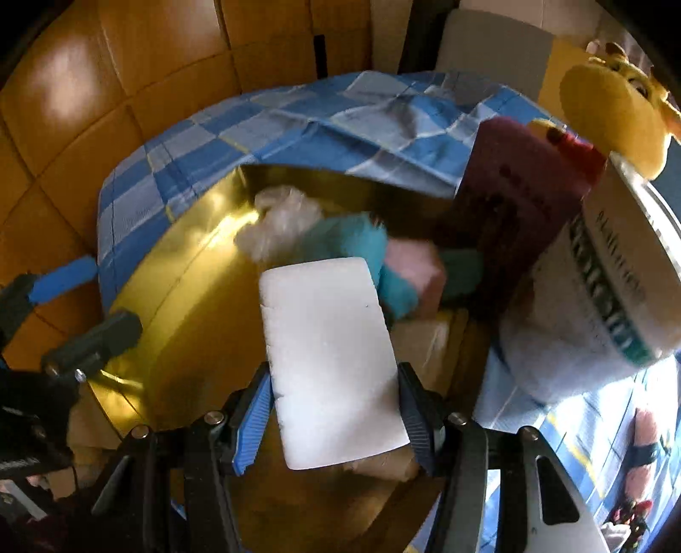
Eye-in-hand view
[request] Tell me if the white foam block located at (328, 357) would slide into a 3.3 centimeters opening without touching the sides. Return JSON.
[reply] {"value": false}
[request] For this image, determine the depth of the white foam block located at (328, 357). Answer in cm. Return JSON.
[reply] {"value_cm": 11.1}
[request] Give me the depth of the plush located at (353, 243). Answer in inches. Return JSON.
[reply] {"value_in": 6.4}
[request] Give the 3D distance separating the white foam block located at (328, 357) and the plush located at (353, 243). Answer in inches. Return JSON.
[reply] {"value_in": 3.2}
